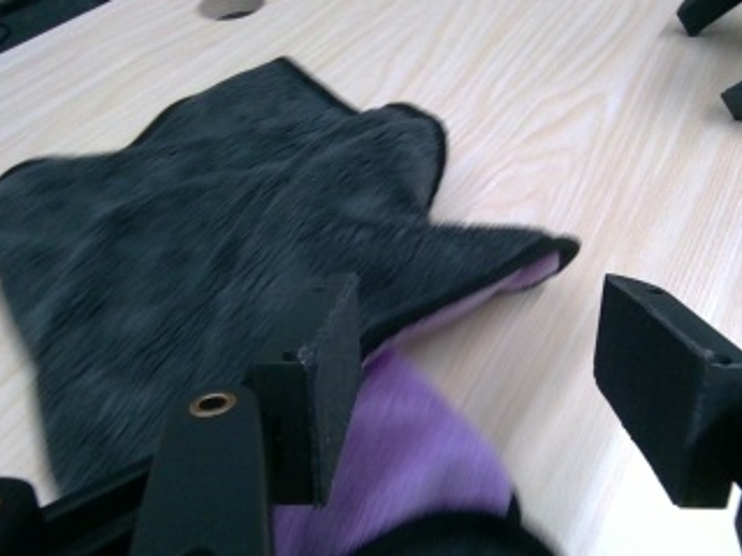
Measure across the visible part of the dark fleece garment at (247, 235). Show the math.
Physical span ≈ 20.2 cm
Endpoints: (24, 338), (445, 144)
Span in pixels = sqrt((445 - 24)^2 + (338 - 144)^2) = 464 px
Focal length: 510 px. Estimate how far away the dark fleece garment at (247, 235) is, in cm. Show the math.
Distance = focal length * physical span / span in pixels = 510 * 20.2 / 464 = 22.2 cm
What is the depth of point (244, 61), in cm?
33.4
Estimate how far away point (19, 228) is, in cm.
23.3
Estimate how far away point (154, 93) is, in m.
0.315
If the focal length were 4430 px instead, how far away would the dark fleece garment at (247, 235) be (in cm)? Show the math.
Distance = focal length * physical span / span in pixels = 4430 * 20.2 / 464 = 192.9 cm
